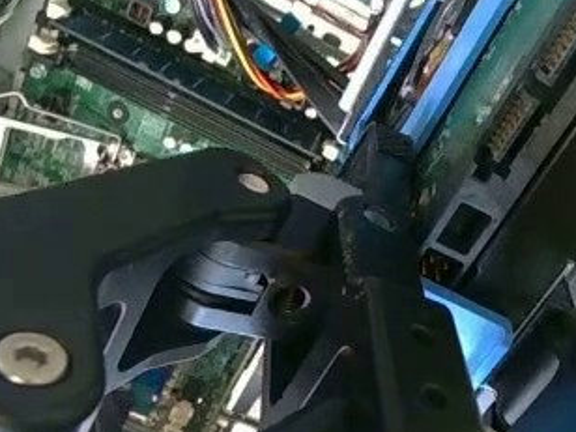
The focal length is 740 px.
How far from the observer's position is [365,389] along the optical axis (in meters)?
0.084

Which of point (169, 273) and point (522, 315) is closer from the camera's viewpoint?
point (169, 273)

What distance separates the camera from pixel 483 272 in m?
0.130

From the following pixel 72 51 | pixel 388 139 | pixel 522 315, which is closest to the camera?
pixel 522 315

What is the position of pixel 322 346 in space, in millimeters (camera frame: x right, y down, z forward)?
(5, 18, 104)

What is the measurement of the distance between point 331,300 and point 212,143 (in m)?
0.296

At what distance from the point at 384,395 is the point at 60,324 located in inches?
1.34

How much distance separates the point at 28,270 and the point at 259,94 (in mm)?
287

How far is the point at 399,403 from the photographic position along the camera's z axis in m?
0.079

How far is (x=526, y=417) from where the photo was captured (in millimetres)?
118

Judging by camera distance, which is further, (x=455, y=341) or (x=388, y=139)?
(x=388, y=139)

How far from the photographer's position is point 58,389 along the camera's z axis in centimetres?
7.1

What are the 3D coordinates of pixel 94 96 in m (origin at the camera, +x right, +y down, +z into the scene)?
(-0.097, -0.061, 0.400)

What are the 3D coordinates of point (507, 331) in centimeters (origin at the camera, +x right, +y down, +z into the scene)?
(3.9, 2.0, 12.6)

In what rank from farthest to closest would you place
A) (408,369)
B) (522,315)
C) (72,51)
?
(72,51)
(522,315)
(408,369)

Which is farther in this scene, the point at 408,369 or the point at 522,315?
the point at 522,315

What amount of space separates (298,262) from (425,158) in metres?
0.049

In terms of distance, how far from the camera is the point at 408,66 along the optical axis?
186 mm

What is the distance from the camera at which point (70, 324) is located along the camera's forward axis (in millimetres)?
78

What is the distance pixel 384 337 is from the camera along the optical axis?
88 mm

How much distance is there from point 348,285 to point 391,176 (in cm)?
4.5

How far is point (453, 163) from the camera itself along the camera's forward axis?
132 millimetres

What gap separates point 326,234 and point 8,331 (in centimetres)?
5.8
